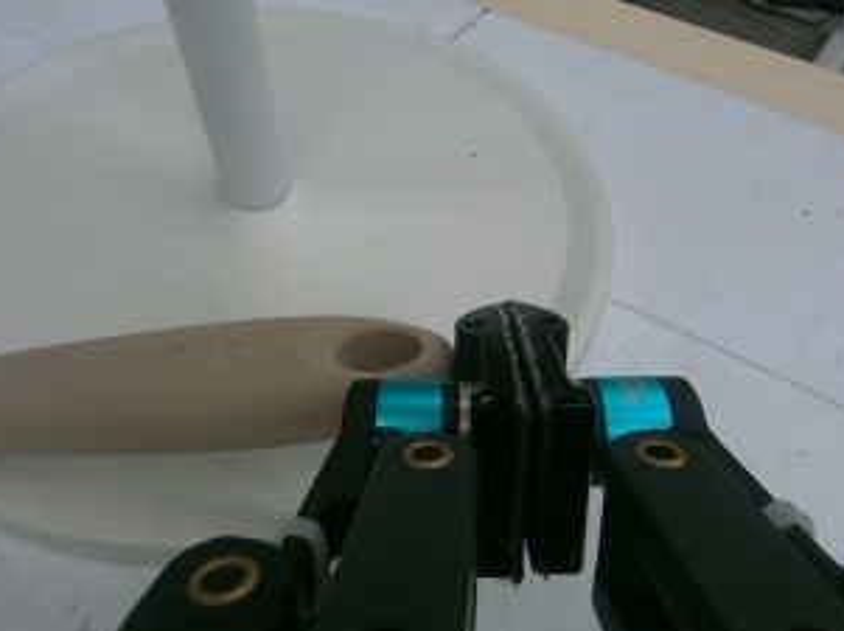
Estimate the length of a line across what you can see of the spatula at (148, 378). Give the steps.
True size: about 2.4 cm
Edges: (145, 336), (154, 453)
Apparent size = sqrt((154 - 145)^2 + (453 - 336)^2) = 117 px
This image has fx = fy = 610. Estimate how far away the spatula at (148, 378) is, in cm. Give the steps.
Distance = focal length * true size / apparent size = 610 * 2.4 / 117 = 12.5 cm
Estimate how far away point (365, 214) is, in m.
0.174
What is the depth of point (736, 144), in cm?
22.7
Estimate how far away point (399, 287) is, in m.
0.160
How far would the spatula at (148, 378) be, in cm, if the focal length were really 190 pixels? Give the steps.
Distance = focal length * true size / apparent size = 190 * 2.4 / 117 = 3.9 cm
